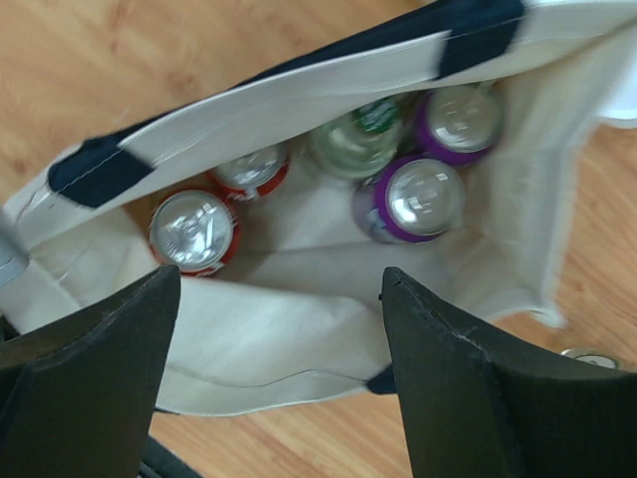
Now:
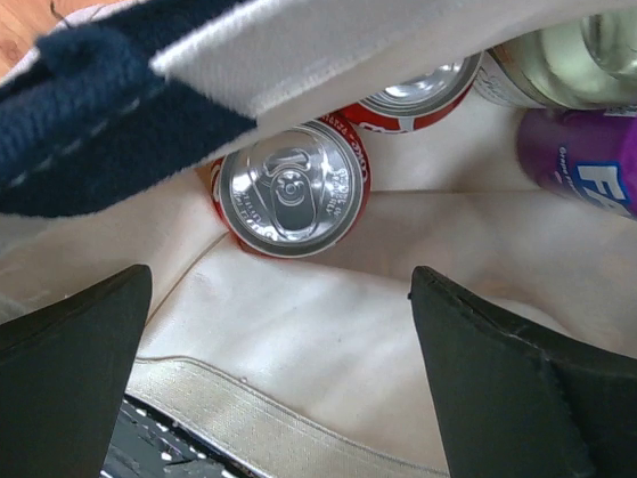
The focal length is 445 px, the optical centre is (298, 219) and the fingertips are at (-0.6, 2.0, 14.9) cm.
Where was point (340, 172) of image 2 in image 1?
[219, 221]
